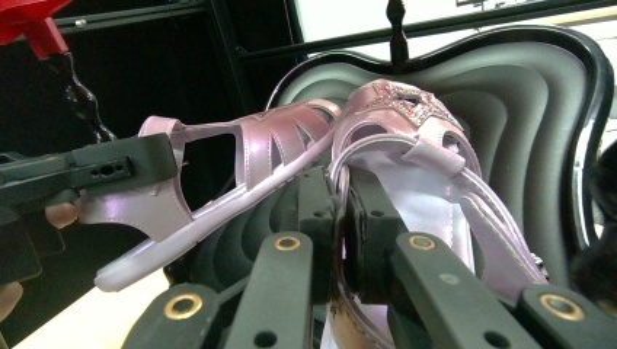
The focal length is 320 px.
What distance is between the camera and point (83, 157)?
14.2 centimetres

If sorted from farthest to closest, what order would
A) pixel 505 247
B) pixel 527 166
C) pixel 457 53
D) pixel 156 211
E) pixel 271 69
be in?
pixel 271 69
pixel 457 53
pixel 527 166
pixel 156 211
pixel 505 247

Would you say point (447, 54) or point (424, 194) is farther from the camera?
point (447, 54)

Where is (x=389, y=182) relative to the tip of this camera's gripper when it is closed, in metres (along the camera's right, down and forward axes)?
(0.027, -0.003, 0.027)

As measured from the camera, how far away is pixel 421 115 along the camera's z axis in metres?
0.137

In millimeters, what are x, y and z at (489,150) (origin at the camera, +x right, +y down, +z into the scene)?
(121, -16, 209)

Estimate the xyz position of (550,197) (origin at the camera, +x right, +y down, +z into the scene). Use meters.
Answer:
(0.137, 0.013, 0.177)

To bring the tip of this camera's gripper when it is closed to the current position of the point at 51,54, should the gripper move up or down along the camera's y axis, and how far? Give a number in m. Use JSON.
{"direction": "up", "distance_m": 0.072}

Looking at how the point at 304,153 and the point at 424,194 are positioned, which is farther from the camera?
the point at 304,153

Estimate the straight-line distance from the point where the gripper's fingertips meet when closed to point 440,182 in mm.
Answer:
55

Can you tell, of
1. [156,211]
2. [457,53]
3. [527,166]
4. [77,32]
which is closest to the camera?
[156,211]

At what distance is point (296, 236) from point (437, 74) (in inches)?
9.59

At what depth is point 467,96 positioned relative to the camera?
24.1cm

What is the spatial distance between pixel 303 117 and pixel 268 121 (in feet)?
0.083

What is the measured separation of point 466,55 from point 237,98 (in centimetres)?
122.3

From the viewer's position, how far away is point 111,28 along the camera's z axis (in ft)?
3.338

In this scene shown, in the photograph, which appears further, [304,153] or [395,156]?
[304,153]

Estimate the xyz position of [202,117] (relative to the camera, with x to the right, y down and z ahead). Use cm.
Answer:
(-45.3, -24.6, 137.0)

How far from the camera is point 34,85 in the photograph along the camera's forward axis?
0.866 m

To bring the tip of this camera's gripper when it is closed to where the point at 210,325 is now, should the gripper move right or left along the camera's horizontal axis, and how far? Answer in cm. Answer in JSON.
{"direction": "left", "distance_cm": 2.5}

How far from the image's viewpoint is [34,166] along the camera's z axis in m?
0.130

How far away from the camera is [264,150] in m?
0.190

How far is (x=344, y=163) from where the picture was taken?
0.129m

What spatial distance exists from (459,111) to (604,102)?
0.081 meters

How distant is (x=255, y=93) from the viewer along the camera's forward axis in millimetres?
1412

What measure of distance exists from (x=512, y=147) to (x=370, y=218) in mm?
174

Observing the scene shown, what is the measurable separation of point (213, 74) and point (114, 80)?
0.419 m
